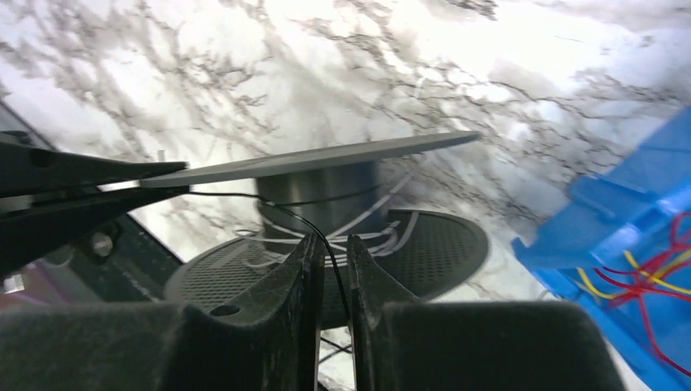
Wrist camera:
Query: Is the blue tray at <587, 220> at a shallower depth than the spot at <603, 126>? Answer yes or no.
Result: Yes.
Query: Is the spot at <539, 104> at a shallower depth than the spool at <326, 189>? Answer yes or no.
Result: No.
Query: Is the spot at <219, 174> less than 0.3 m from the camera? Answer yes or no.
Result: Yes.
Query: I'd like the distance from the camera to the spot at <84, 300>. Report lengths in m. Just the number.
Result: 0.469
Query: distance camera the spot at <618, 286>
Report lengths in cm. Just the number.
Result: 27.3
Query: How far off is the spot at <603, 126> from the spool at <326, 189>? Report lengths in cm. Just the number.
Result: 21.8
